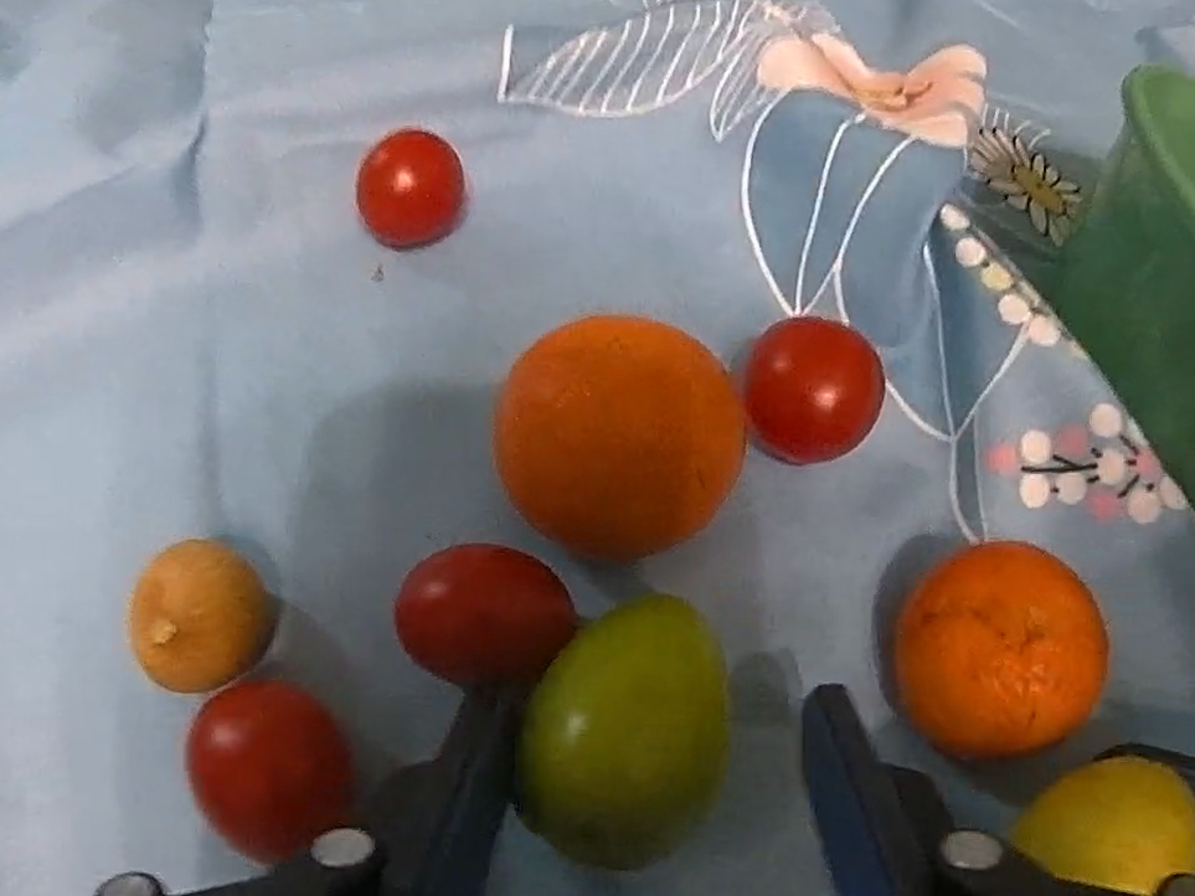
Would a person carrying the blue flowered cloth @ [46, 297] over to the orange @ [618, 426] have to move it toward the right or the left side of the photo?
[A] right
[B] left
[A] right
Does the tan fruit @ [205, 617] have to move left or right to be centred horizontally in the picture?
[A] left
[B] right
[B] right
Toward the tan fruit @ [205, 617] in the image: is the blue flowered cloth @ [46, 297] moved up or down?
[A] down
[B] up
[A] down
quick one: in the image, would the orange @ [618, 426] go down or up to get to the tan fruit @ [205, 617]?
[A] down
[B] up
[A] down
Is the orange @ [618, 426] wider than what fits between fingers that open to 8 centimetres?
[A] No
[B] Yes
[A] No
